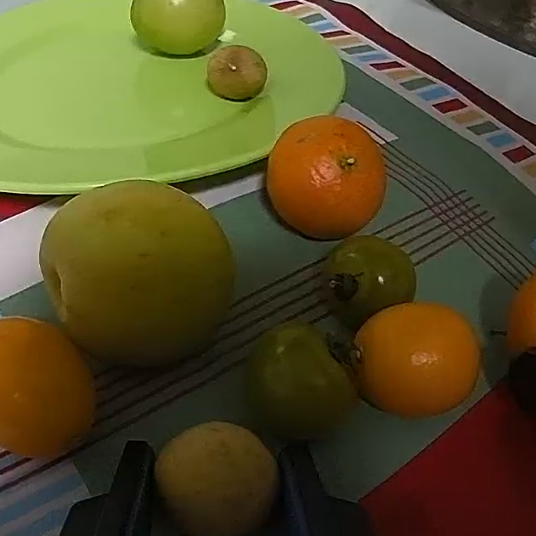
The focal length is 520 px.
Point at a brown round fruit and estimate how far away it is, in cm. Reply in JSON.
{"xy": [238, 75], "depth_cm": 21.2}
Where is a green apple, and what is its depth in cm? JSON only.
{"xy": [138, 267], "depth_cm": 11.7}
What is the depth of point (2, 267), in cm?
16.8
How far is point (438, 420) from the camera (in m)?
0.140
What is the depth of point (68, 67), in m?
0.246
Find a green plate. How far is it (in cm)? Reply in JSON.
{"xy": [49, 98], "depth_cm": 22.6}
